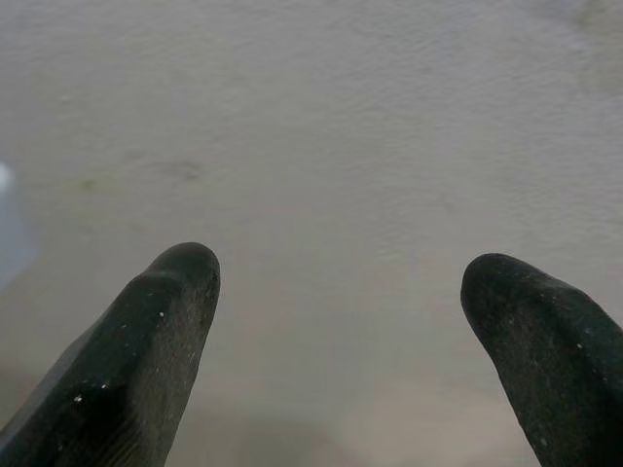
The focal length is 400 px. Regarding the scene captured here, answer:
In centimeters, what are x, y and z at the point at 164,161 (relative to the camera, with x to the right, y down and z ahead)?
(-9.3, -4.6, 24.6)

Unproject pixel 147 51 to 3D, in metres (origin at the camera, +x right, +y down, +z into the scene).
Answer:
(-0.089, -0.098, 0.210)

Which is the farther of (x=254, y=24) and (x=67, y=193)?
(x=67, y=193)

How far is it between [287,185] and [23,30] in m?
0.161

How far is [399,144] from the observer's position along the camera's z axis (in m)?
0.236

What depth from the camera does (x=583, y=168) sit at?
9.48 inches

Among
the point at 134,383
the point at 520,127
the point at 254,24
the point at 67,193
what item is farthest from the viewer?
the point at 67,193

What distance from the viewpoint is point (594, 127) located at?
226mm

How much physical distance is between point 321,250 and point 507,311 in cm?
20.1

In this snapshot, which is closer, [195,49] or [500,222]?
[195,49]

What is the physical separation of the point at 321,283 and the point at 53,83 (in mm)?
210

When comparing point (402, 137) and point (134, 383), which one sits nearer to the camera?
point (134, 383)

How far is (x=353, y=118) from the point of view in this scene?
0.228 metres

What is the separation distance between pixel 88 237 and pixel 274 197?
0.138 metres

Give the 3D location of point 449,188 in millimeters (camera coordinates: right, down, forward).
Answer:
(86, -29, 251)

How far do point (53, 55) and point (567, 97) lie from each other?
0.282 meters

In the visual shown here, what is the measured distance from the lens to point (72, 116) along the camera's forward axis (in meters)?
0.231

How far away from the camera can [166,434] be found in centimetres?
7.2

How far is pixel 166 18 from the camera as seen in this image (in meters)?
0.201

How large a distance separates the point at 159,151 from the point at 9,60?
0.087m

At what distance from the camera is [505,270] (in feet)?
0.295

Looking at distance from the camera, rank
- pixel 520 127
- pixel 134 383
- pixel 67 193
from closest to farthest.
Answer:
pixel 134 383 < pixel 520 127 < pixel 67 193

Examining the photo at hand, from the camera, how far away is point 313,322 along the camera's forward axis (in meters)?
0.321
